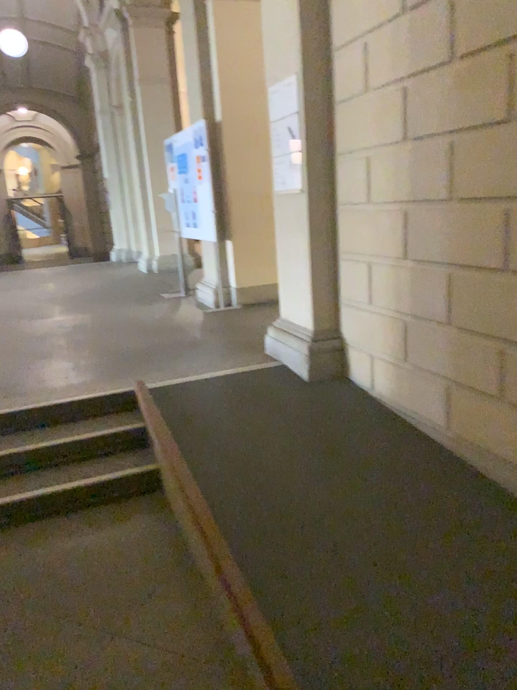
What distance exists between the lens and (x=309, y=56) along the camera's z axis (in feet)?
11.2

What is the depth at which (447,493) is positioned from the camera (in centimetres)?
245

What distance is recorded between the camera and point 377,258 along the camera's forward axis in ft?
10.6

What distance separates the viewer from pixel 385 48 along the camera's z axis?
9.39ft

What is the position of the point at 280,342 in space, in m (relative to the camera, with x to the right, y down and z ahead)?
(0.17, 0.04, 4.15)

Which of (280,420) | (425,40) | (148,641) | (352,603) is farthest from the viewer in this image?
(280,420)

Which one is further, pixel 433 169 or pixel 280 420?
pixel 280 420

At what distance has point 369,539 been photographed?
2186 millimetres

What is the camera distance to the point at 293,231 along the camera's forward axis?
3906 mm

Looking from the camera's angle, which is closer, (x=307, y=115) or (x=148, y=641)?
(x=148, y=641)

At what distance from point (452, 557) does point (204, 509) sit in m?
0.96

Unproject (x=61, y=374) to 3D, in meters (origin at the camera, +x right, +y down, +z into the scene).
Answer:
(-1.42, 0.27, 4.14)

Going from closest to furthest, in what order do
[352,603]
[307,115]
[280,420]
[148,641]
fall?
[352,603] < [148,641] < [280,420] < [307,115]

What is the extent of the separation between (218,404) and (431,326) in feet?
4.30

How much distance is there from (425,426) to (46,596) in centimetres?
196

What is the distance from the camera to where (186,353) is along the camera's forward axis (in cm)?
447

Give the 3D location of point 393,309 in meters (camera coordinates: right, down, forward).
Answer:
(0.75, -0.15, 3.16)

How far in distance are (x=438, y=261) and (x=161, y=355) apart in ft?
7.91

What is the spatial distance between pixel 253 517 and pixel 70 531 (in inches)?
41.5

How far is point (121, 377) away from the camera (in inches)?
157

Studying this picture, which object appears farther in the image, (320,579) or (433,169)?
(433,169)

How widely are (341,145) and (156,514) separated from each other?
2.32m

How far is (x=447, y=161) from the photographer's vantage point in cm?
256
